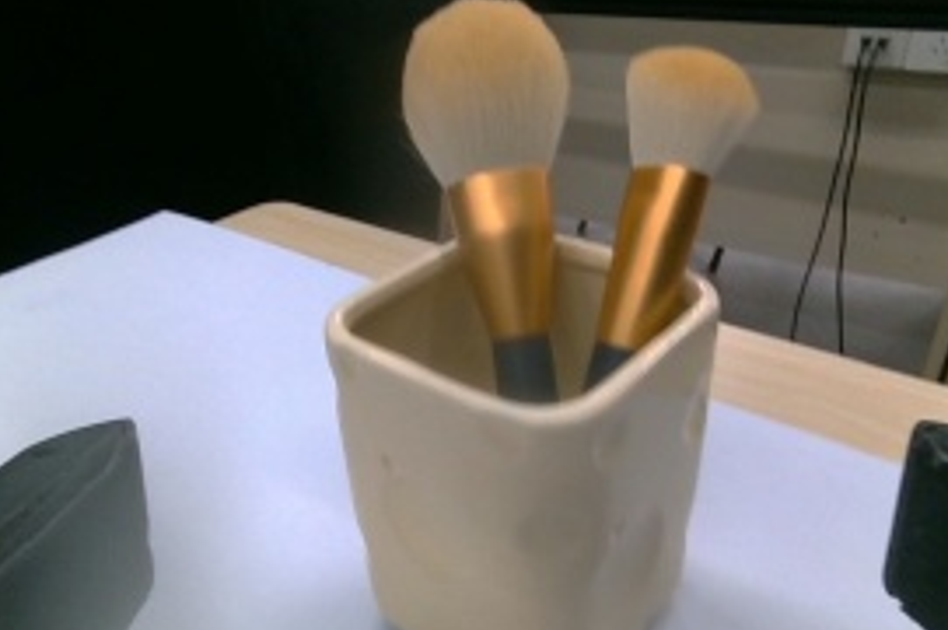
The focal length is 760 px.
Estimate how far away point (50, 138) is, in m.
0.803
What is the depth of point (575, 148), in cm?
152.1
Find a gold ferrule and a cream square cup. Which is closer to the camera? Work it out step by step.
Gold ferrule: pixel (501, 197), depth ≈ 20.6 cm
Cream square cup: pixel (522, 498), depth ≈ 16.4 cm
Compare the depths: 16.4 < 20.6
Closer to the camera: cream square cup
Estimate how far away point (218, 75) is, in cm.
94.9
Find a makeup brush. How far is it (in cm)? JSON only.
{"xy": [487, 89], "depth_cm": 20.0}
